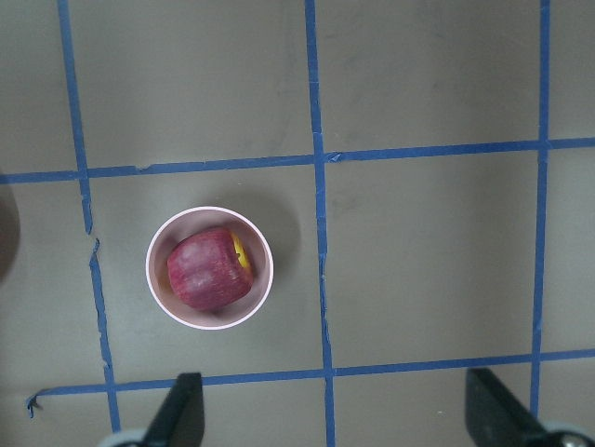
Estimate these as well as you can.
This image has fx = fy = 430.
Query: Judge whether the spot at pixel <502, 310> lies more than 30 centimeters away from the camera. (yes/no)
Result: yes
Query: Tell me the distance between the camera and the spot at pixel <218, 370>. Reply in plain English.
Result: The camera is separated from the spot at pixel <218, 370> by 48.4 centimeters.
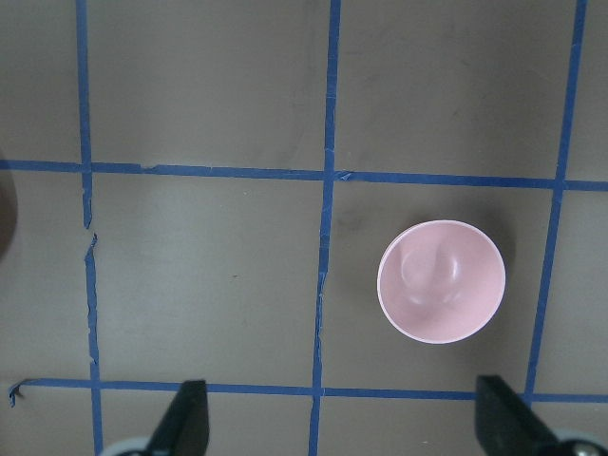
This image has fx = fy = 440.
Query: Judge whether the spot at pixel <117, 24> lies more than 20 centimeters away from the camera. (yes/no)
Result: yes
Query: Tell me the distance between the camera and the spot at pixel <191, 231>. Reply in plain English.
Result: The camera is separated from the spot at pixel <191, 231> by 45.5 centimeters.
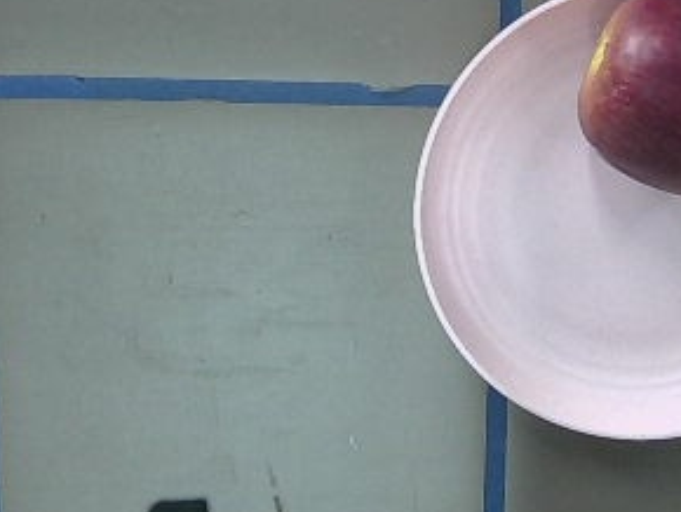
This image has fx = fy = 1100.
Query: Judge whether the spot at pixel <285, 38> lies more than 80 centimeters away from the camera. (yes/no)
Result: no
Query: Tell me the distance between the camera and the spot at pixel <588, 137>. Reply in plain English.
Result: The camera is separated from the spot at pixel <588, 137> by 43.3 centimeters.
